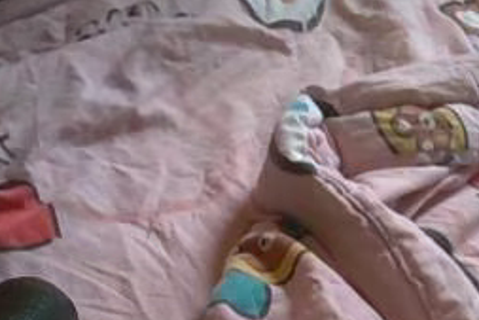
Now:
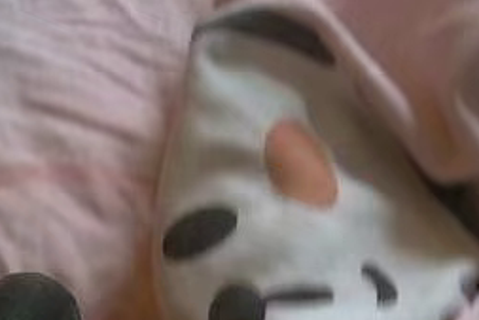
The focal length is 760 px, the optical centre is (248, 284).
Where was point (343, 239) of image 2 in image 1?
out of view
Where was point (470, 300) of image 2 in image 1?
out of view
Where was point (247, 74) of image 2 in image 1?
out of view
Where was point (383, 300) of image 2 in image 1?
out of view
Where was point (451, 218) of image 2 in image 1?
out of view
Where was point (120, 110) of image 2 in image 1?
out of view
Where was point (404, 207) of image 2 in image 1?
out of view
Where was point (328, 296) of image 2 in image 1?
out of view
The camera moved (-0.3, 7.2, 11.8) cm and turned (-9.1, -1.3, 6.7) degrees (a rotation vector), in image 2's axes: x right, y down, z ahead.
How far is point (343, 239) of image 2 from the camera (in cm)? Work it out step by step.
Match in image 1: out of view, so can't triangulate
Estimated depth ~ 22.7 cm
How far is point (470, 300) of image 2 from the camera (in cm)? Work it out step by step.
Match in image 1: out of view, so can't triangulate
Estimated depth ~ 22.5 cm
